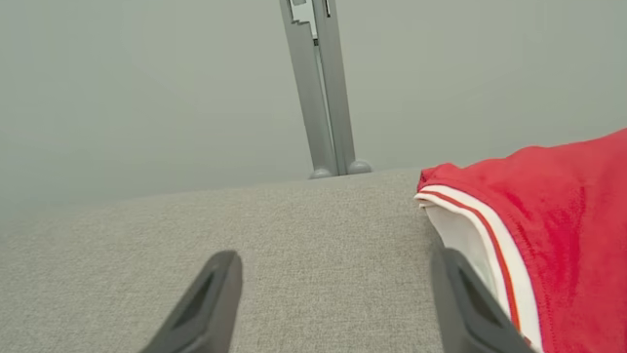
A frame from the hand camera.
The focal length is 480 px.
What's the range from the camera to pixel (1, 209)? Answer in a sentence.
From the viewpoint of this photo, pixel (1, 209) is 85.6 centimeters away.
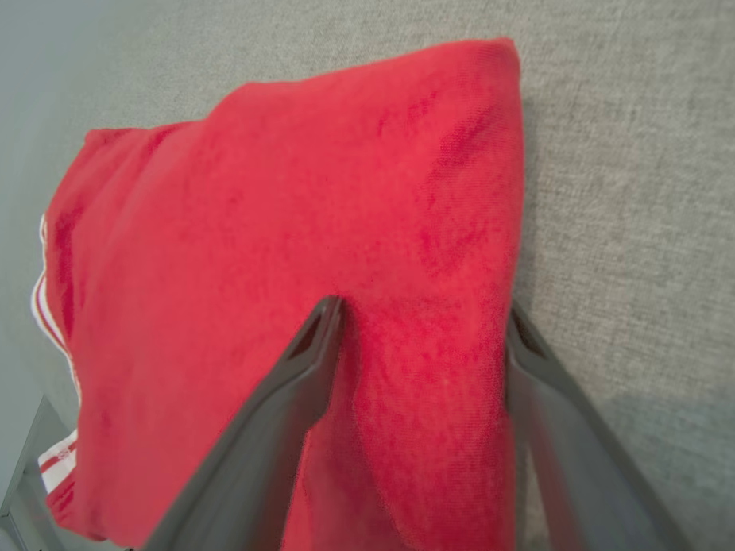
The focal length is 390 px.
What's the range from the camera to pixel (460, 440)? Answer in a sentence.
From the viewpoint of this photo, pixel (460, 440) is 8.6 centimeters away.
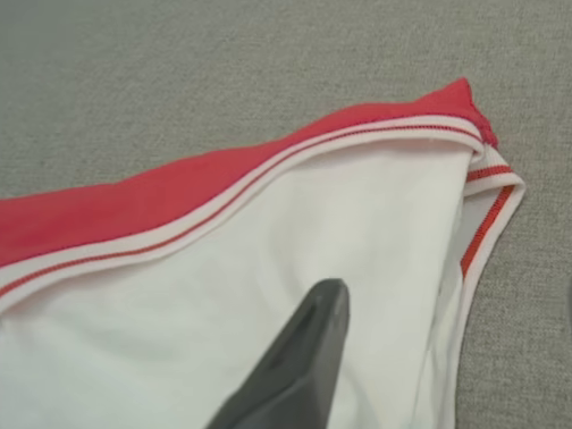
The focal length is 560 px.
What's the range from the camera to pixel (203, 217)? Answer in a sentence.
From the viewpoint of this photo, pixel (203, 217) is 17.2 centimeters away.
